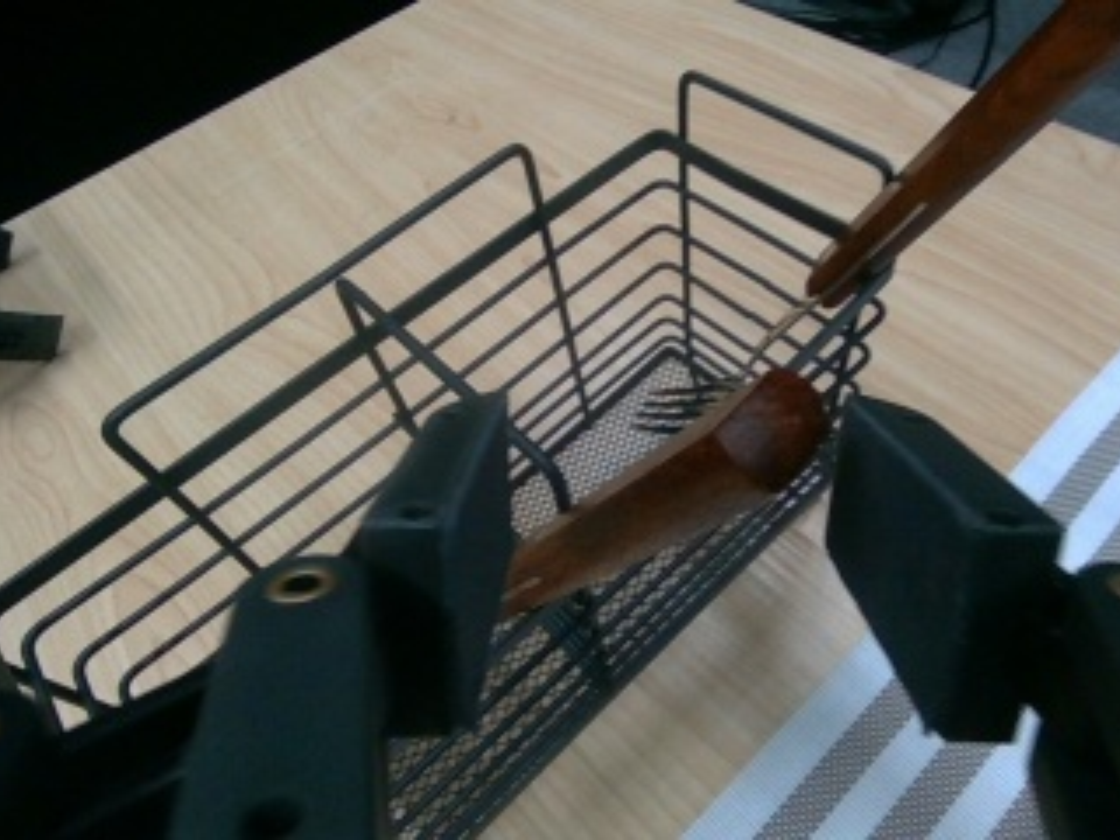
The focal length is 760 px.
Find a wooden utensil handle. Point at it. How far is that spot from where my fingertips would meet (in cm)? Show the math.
Where the fingertips would meet: at (657, 463), depth ≈ 11.2 cm
Wooden utensil handle: at (911, 211), depth ≈ 15.2 cm
Forward = object depth - fingertip depth = 15.2 - 11.2 = 4.0 cm
Right of the fingertips ≈ 5.4 cm
Down from the fingertips ≈ -4.8 cm
Straight-line distance = sqrt(forward^2 + right^2 + down^2) = sqrt(4.0^2 + 5.4^2 + (-4.8)^2) = 8.3 cm
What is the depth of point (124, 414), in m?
0.149
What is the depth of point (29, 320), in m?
0.357
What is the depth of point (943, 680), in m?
0.074
